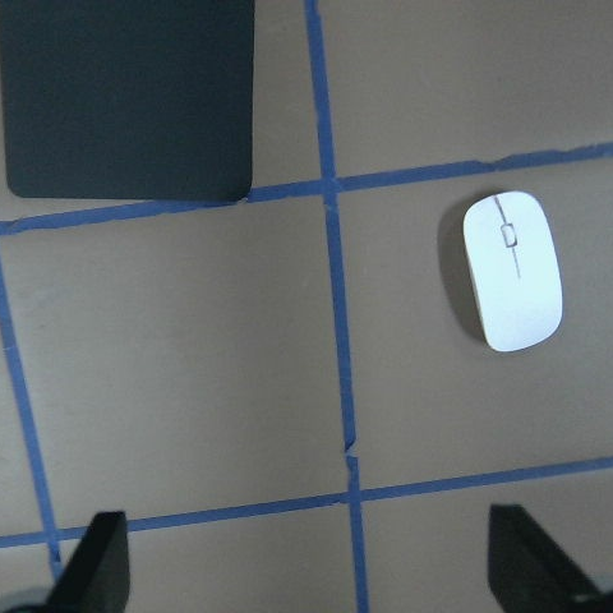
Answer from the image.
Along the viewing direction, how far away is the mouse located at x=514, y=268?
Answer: 399 mm
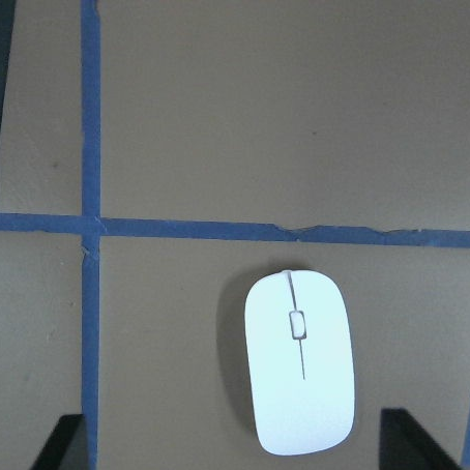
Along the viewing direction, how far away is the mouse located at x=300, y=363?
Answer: 260 mm
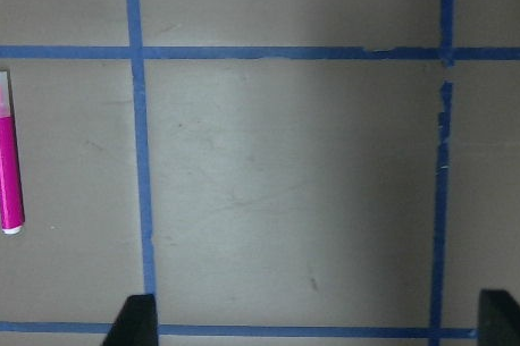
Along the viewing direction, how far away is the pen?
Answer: 422 mm
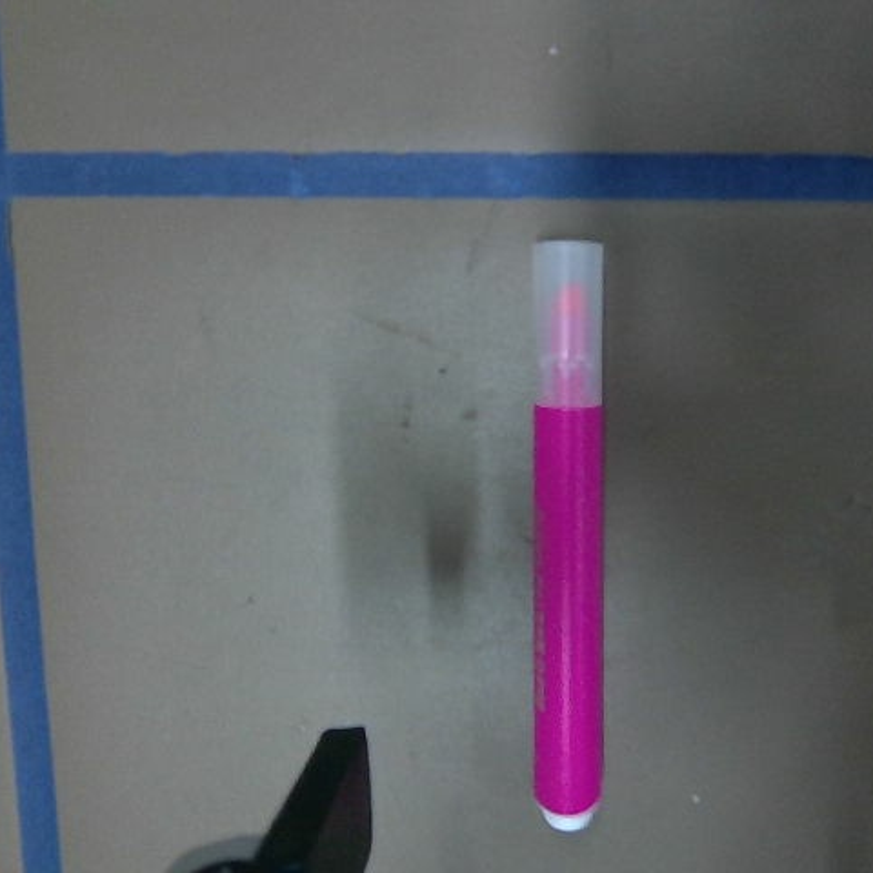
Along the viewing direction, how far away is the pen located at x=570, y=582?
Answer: 179 mm
